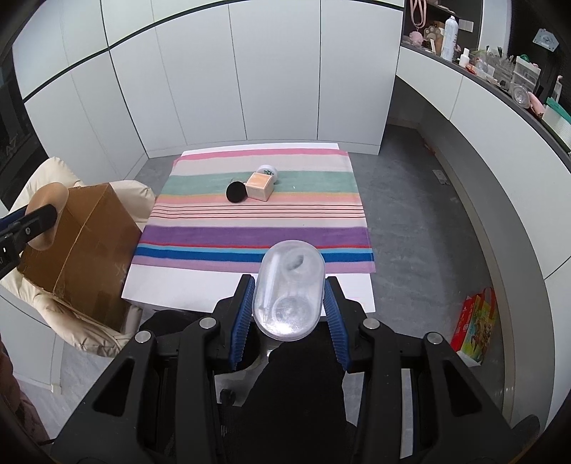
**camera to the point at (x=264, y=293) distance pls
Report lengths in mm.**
123 millimetres.

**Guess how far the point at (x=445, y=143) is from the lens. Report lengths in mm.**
1275 millimetres.

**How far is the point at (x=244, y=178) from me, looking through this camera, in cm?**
59.0 centimetres.

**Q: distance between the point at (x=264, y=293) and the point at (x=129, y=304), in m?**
0.504 metres.

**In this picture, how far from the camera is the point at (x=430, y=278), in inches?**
33.1 inches.

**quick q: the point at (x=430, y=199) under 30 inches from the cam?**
Nope.

